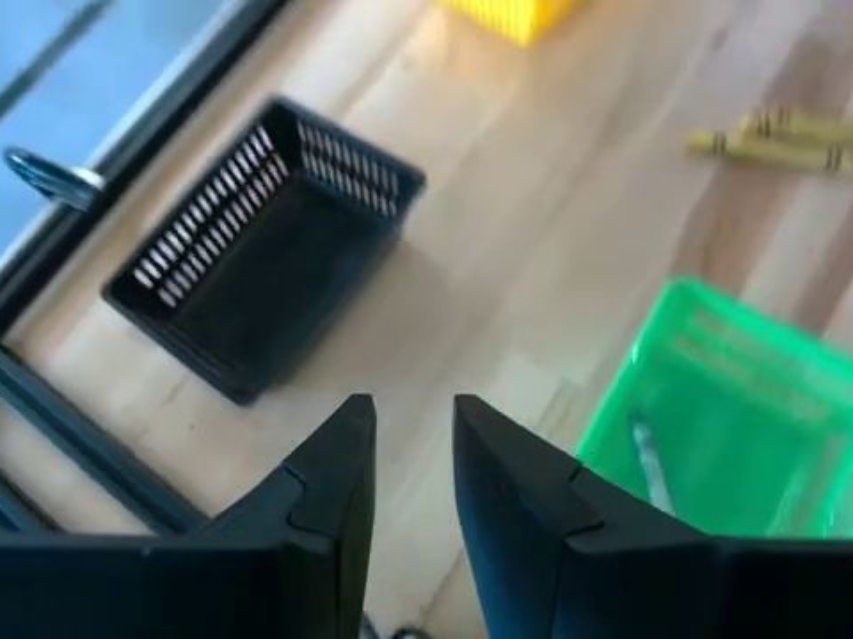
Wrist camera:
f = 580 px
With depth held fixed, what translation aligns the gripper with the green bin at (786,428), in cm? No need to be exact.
Right: 20 cm, down: 9 cm.
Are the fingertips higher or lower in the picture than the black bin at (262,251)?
Lower.
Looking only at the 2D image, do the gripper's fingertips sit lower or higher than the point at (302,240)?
Lower.
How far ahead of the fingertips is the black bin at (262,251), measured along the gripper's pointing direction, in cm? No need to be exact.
Roughly 26 cm.
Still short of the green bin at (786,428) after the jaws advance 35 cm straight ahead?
Nope.
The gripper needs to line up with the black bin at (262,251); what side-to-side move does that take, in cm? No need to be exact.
Left: 8 cm.
